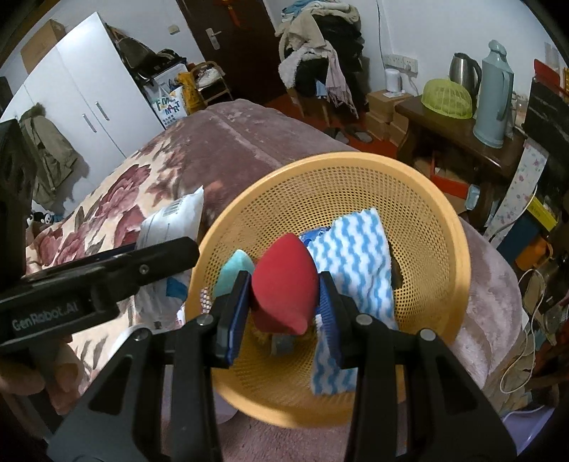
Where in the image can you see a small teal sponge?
[233, 270]

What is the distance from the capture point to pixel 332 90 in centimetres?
115.9

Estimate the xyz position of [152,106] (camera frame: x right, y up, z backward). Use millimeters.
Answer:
(-996, 935, -1284)

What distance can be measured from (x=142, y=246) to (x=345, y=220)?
181 millimetres

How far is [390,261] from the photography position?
18.5 cm

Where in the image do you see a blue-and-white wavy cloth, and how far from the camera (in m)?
(356, 263), 0.185 m

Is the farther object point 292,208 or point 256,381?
point 292,208

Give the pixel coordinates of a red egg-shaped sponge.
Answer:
[284, 280]

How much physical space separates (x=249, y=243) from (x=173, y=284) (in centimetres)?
18.4

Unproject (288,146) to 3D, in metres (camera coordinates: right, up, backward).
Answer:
(0.017, 0.180, -0.470)

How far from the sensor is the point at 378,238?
19.1 cm

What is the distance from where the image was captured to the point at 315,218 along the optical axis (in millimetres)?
292

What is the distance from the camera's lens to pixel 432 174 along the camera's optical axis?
78.4cm

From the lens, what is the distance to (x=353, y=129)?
1.36 metres

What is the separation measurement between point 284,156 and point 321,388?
0.41m

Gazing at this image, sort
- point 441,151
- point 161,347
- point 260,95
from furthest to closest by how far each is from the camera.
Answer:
point 260,95, point 441,151, point 161,347

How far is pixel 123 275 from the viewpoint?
2.76 inches

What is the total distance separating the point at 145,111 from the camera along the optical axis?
1247 mm

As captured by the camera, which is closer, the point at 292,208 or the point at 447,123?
the point at 292,208

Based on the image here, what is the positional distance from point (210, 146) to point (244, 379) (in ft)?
2.00
